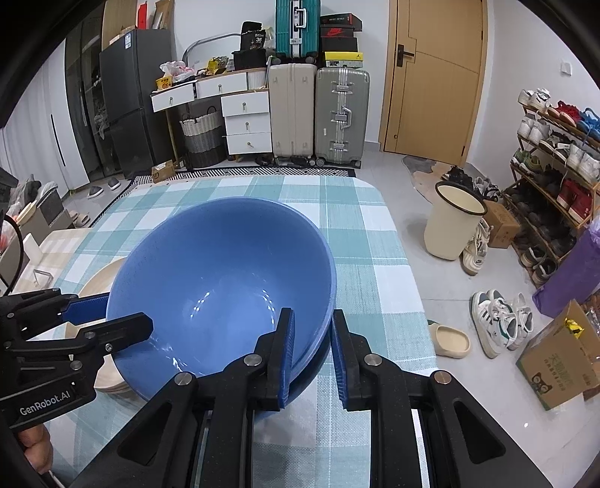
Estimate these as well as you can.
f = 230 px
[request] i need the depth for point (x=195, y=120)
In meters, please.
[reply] I'd estimate 1.486 meters.
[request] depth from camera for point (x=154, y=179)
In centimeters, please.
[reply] The camera is 166.5 centimeters from point (x=154, y=179).
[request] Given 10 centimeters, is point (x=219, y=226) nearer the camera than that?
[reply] no
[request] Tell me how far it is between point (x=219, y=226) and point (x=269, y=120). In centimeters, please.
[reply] About 170.8 centimeters.
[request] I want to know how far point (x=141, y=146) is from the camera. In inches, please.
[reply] Roughly 61.5 inches.
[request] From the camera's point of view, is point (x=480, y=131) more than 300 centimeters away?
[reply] no
